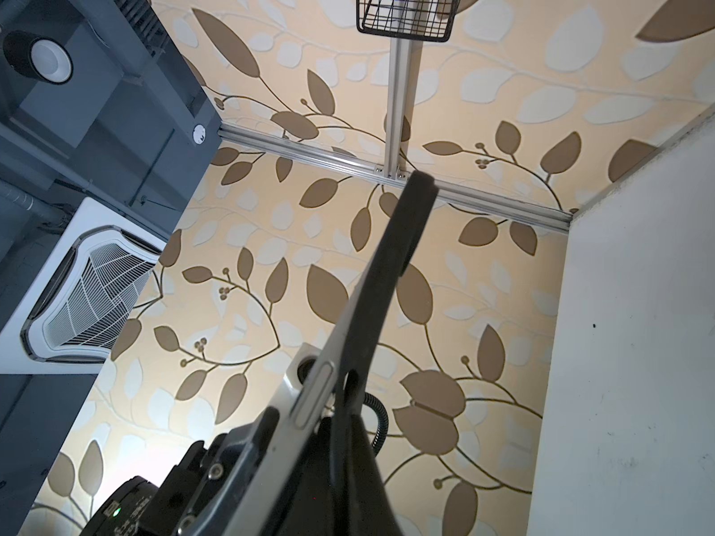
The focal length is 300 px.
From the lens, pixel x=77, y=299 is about 170.8 cm away.
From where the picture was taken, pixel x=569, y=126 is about 52.3 cm away.
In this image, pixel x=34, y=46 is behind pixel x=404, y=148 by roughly 47.3 cm.
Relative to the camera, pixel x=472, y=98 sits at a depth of 53.2 cm.
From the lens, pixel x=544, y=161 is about 60.9 cm away.
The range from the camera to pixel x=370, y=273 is 10.4 cm.
